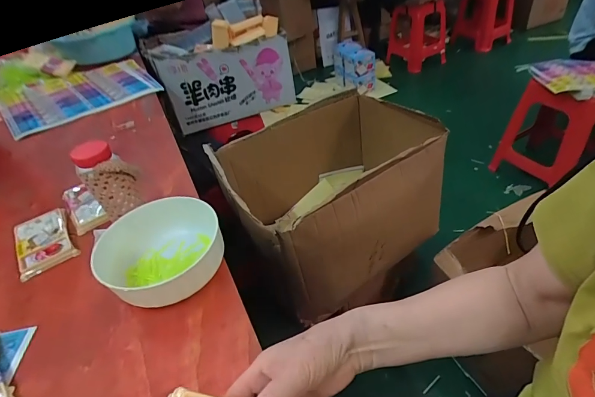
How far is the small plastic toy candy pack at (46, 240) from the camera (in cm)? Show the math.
Edges: (19, 276), (79, 250)
Real size ≈ 10.9 cm
Size in pixels = sqrt((79 - 19)^2 + (276 - 250)^2) = 65 px
Focal length ≈ 340 px
Distance from the camera = focal length * real size / size in pixels = 340 * 10.9 / 65 = 57.0 cm
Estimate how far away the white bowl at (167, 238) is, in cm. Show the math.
Edges: (91, 253), (223, 253)
Real size ≈ 19.0 cm
Size in pixels = 223 - 91 = 132 px
Distance from the camera = focal length * real size / size in pixels = 340 * 19.0 / 132 = 48.9 cm
